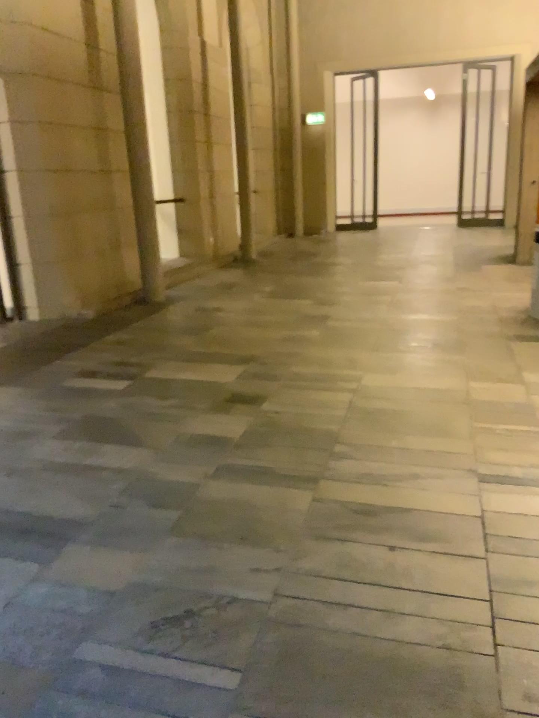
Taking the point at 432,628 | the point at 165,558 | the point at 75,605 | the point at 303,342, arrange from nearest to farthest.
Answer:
the point at 432,628
the point at 75,605
the point at 165,558
the point at 303,342

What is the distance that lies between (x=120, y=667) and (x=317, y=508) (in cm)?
91

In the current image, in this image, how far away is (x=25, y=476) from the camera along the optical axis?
2.52 meters

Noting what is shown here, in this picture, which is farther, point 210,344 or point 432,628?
point 210,344

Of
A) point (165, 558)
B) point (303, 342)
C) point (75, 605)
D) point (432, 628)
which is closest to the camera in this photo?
point (432, 628)

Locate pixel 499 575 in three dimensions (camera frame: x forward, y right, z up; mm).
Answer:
(1806, 694, -672)

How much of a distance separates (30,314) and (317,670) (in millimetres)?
4199

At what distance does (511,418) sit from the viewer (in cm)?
297

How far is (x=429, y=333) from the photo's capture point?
444 cm

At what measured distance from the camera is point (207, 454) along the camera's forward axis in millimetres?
2676

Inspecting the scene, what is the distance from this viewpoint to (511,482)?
7.73ft

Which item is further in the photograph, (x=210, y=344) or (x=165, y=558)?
(x=210, y=344)

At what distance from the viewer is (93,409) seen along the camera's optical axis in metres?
3.22

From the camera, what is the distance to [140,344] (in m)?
4.33

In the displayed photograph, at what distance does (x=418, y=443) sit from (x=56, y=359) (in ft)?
8.48

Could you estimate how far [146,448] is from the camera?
108 inches

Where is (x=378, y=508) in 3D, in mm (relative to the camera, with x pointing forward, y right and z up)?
(2195, 403, -571)

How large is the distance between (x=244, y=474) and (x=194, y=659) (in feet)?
3.29

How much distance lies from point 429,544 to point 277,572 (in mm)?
512

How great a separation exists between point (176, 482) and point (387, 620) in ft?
3.55

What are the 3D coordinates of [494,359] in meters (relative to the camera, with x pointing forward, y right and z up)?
(3.88, 1.46, -0.05)

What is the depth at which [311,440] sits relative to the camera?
2.77 meters
